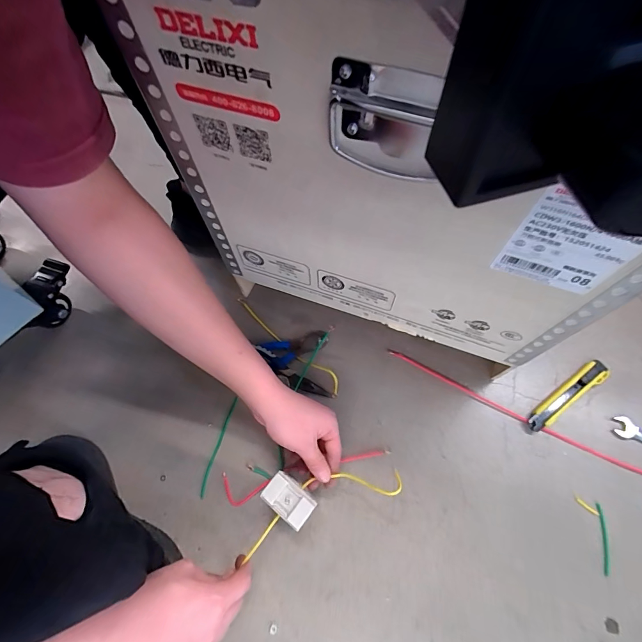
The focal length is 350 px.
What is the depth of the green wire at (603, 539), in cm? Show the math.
Edge pixels: (599, 503), (608, 576)
Physical size across the line of sight ≈ 9.5 cm
Size in the image = sqrt((608 - 599)^2 + (576 - 503)^2) = 74 px
Distance from the camera = focal length * physical size / size in the image = 350 * 9.5 / 74 = 44.9 cm
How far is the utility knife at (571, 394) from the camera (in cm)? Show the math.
Edge pixels: (527, 427), (604, 364)
Physical size across the line of sight ≈ 14.4 cm
Size in the image = sqrt((604 - 527)^2 + (427 - 364)^2) = 99 px
Distance from the camera = focal length * physical size / size in the image = 350 * 14.4 / 99 = 50.9 cm
